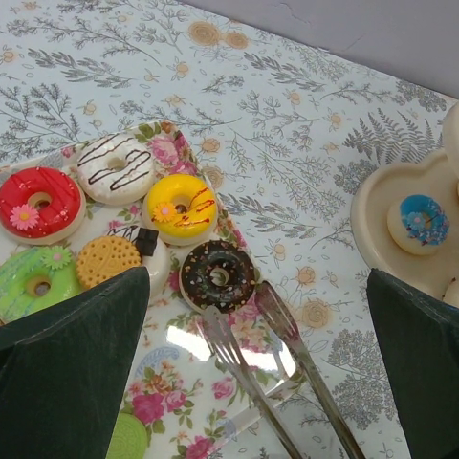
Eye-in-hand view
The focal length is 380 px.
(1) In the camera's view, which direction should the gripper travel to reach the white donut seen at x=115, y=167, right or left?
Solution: left
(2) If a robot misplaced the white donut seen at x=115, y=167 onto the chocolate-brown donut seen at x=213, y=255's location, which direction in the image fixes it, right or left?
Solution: left
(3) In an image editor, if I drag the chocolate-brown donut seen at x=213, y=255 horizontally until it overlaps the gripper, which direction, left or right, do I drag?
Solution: right
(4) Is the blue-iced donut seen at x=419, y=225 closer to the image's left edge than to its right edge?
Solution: no
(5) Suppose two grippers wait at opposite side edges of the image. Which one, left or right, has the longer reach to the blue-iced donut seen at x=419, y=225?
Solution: left
